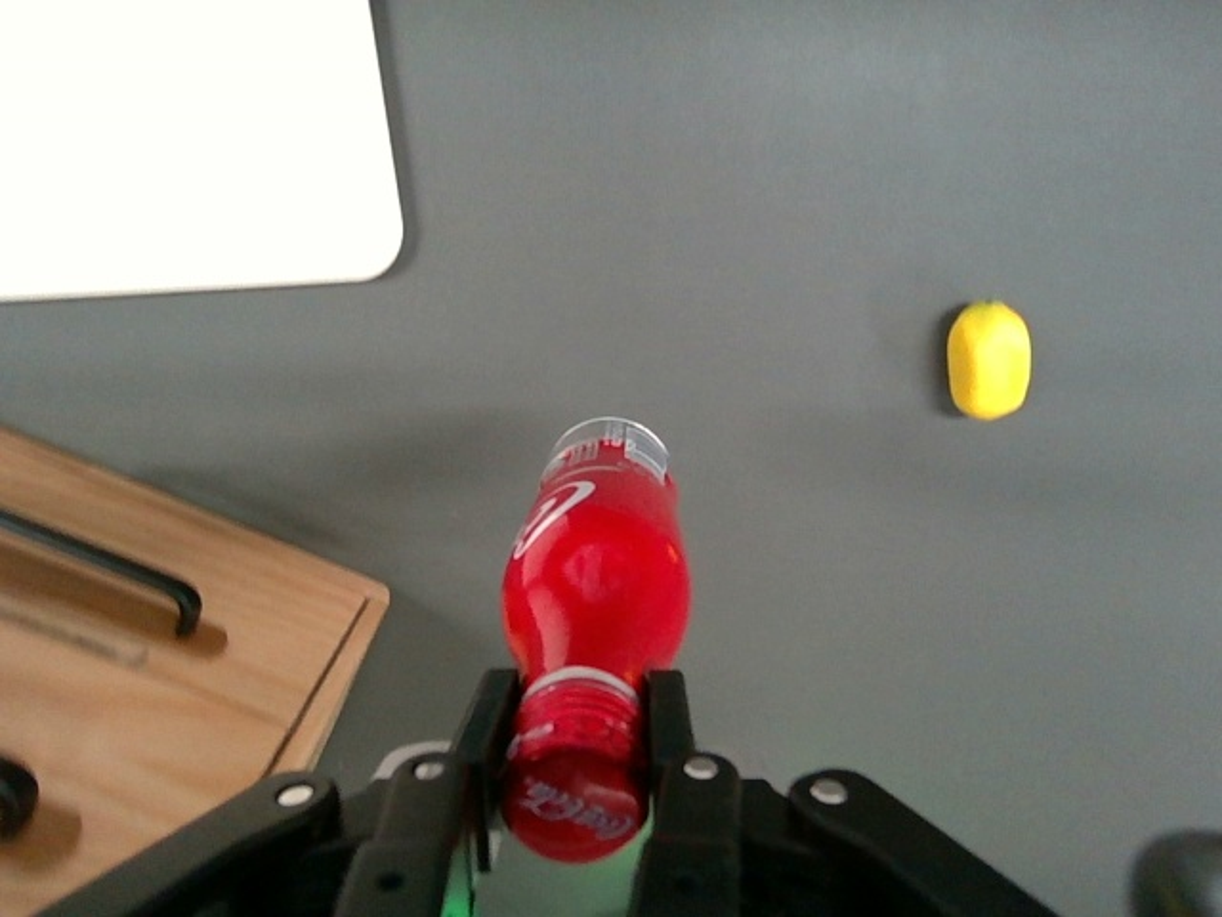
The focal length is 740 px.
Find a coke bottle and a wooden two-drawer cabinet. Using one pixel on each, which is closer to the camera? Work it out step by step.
Coke bottle: at (594, 568), depth ≈ 17.5 cm
Wooden two-drawer cabinet: at (153, 667), depth ≈ 41.1 cm
Depths: 17.5 < 41.1
Answer: coke bottle
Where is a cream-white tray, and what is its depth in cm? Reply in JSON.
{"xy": [180, 146], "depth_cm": 45.3}
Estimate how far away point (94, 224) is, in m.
0.468
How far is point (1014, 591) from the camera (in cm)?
60.1
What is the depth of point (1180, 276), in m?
0.507
